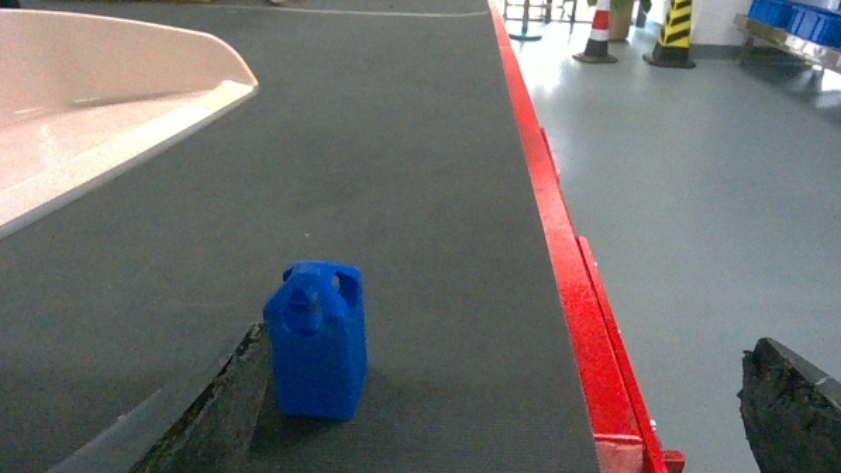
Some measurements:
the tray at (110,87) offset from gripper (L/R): 0.209 metres to the left.
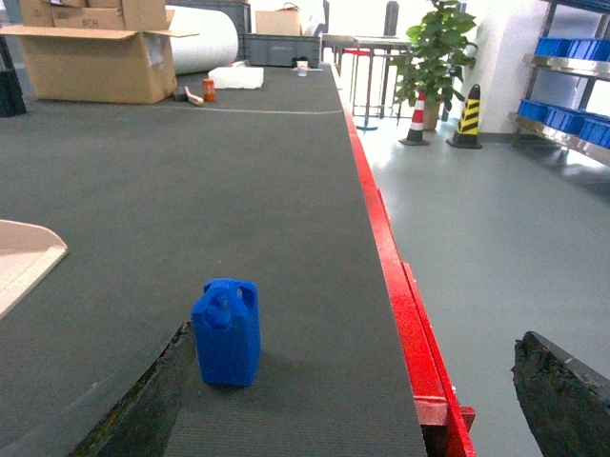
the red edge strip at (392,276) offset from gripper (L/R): 0.092 metres to the right.
